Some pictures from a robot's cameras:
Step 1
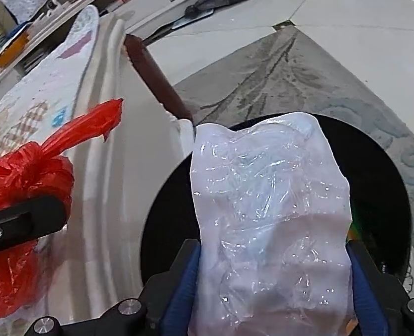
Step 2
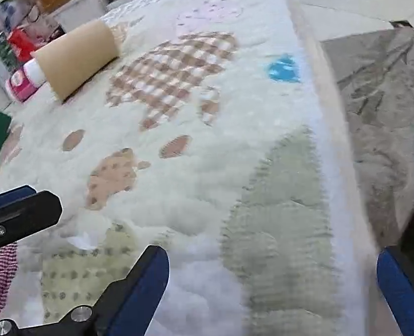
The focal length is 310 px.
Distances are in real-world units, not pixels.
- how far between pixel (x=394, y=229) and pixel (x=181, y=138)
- As the crow flies, pixel (x=394, y=229) to pixel (x=181, y=138) is 55.8 centimeters.
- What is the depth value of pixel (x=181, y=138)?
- In this image, the depth of pixel (x=181, y=138) is roughly 19.7 centimeters.
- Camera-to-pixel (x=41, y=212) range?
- The scene depth at pixel (x=41, y=212) is 14.9 centimeters.
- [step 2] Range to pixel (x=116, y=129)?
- The scene depth at pixel (x=116, y=129) is 23.9 centimeters.
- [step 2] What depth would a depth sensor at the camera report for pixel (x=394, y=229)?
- As far as I can tell, pixel (x=394, y=229) is 55.0 centimeters from the camera.
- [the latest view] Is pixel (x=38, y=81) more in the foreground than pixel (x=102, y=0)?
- yes
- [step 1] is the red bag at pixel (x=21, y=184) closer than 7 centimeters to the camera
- no
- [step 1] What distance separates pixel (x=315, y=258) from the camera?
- The picture puts pixel (x=315, y=258) at a depth of 9.6 centimeters.
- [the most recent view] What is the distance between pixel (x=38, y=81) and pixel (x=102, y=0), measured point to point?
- From pixel (x=38, y=81) to pixel (x=102, y=0) it is 163.2 centimeters.
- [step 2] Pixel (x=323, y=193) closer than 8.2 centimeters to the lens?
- no
